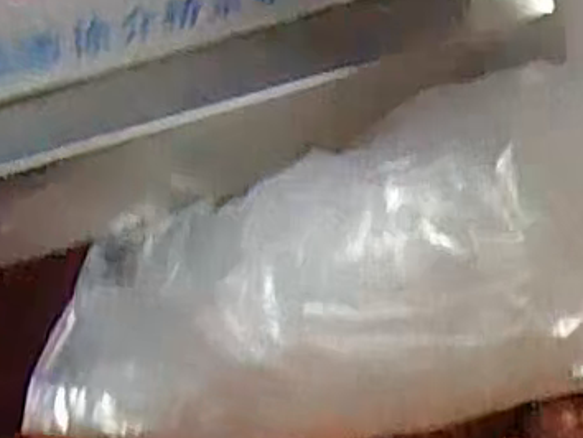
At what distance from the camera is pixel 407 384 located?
36.8 centimetres

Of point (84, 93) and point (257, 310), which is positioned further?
point (84, 93)

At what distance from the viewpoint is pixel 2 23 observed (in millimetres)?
342

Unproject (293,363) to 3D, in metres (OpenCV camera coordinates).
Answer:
(0.001, 0.053, 0.352)

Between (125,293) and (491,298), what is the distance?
0.147 meters

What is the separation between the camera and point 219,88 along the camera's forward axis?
0.410 m

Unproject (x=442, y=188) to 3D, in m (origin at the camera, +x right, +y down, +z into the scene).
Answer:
(0.055, -0.011, 0.348)

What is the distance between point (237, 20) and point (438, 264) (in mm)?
131

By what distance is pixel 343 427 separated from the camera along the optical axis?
0.383 m

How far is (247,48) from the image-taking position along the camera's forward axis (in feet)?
1.328

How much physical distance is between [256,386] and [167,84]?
0.129 m

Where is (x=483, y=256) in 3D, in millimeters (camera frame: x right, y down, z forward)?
(69, 13, 346)

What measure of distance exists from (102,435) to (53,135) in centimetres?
11.9

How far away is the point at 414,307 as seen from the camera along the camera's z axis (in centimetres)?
34.8

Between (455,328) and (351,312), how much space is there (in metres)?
0.040

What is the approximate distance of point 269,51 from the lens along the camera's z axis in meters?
0.410

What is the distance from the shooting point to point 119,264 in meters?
0.394

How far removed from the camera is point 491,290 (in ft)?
1.149

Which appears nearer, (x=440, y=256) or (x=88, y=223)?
(x=440, y=256)

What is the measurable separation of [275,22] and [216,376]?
14.9 cm

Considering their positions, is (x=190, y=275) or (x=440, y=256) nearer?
(x=440, y=256)
